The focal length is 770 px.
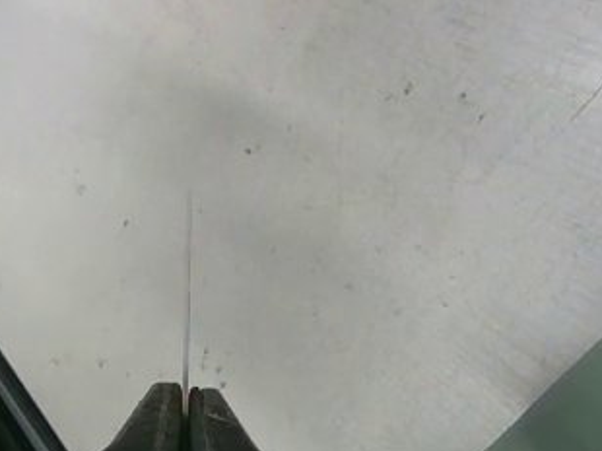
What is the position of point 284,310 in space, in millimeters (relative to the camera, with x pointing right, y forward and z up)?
(-7, 328, -36)

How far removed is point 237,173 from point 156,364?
4.26 inches

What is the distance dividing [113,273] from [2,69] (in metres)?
0.20

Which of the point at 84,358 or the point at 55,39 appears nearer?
the point at 84,358

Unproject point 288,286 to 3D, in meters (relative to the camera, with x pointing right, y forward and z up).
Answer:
(-0.006, 0.328, -0.026)

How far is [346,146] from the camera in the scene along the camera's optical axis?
12.42 inches

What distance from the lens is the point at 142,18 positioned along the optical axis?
0.42 meters

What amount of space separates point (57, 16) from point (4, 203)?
0.425 feet

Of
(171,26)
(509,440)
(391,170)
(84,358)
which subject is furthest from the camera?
(84,358)

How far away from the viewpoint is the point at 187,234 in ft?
1.24

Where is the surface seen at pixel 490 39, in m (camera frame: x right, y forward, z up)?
(0.063, 0.278, 0.062)

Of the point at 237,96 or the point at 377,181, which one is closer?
the point at 377,181

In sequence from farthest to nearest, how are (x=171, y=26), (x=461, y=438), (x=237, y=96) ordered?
(x=171, y=26) > (x=237, y=96) > (x=461, y=438)

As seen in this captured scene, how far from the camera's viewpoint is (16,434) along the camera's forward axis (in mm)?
475

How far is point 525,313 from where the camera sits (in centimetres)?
25.8

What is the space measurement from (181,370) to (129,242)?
0.267ft

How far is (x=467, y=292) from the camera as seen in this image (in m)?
0.27

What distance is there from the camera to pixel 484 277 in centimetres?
26.9

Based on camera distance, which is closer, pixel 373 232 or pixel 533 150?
pixel 533 150

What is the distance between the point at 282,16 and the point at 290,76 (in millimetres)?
29

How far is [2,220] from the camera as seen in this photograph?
512mm

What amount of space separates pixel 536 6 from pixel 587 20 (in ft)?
0.06

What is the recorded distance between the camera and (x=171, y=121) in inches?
15.48
